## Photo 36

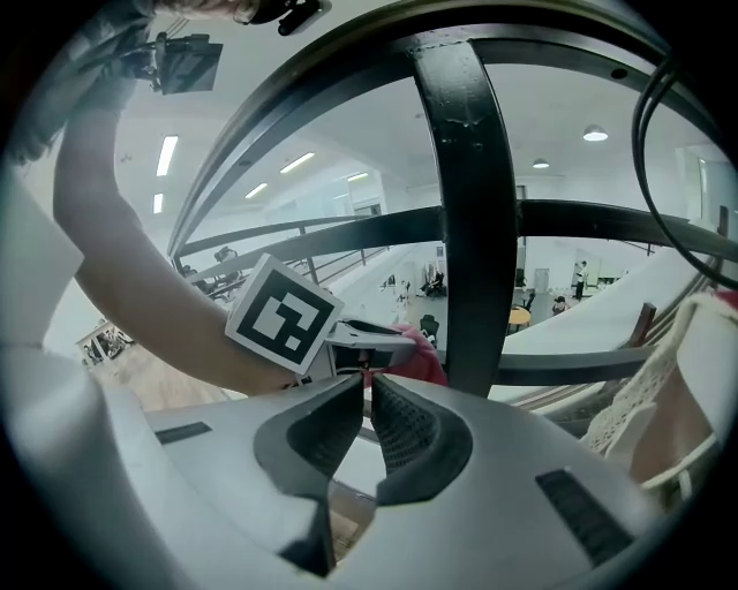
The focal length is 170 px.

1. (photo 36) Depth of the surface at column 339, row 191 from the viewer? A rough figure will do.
498 centimetres
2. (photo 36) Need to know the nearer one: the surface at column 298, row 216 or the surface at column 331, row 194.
the surface at column 331, row 194
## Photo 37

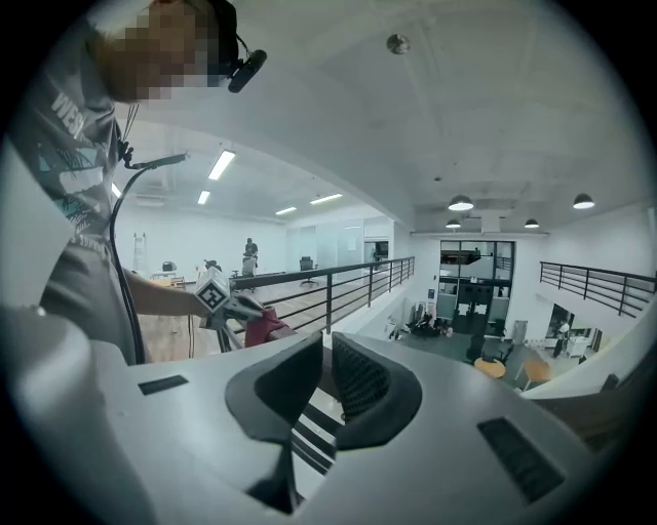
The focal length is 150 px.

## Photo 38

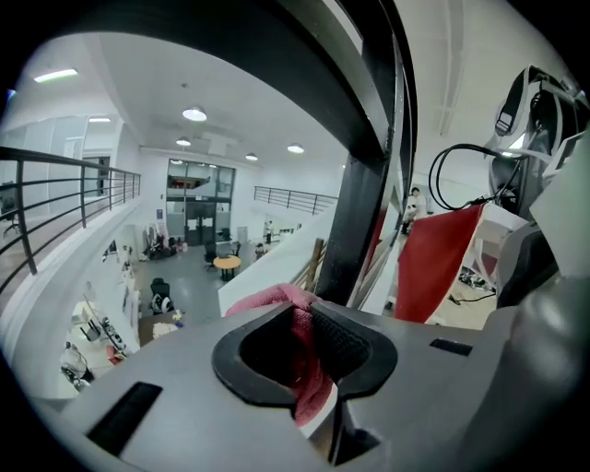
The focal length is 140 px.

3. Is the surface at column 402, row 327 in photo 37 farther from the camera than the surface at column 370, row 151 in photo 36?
yes
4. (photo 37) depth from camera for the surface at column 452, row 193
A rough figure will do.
450 centimetres
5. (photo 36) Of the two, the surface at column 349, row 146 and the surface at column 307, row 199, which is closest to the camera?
the surface at column 349, row 146
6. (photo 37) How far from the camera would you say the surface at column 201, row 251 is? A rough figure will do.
505 centimetres
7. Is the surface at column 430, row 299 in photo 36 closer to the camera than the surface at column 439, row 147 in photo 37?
no
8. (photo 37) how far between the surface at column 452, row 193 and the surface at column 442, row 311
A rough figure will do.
548 centimetres
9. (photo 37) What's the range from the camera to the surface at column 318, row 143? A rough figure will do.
153 centimetres
